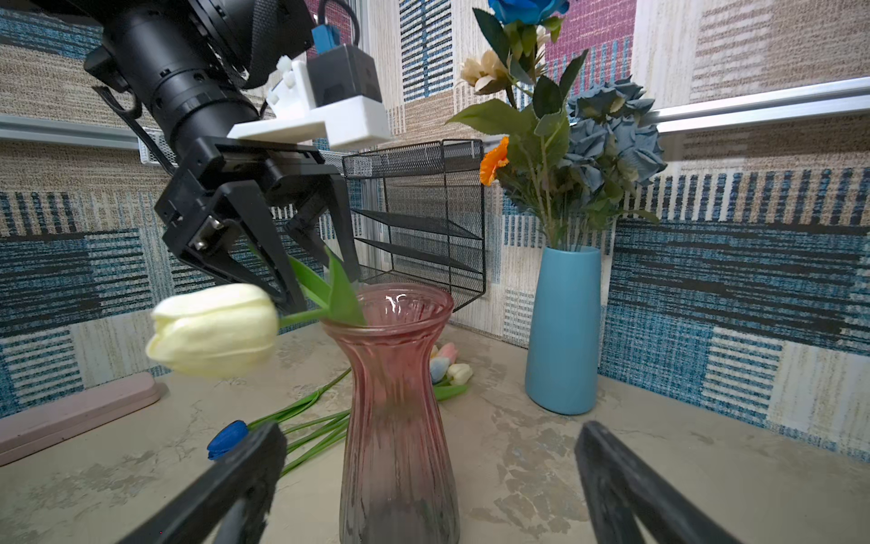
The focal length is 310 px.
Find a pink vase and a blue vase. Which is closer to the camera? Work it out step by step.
Pink vase: pixel (397, 480), depth ≈ 21.7 cm
Blue vase: pixel (566, 316), depth ≈ 40.3 cm
Compare the depths: 21.7 < 40.3
Answer: pink vase
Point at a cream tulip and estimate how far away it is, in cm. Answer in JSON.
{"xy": [215, 325], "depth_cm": 11.8}
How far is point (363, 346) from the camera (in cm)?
18.9
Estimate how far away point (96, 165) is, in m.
0.52
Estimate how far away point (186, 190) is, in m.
0.17
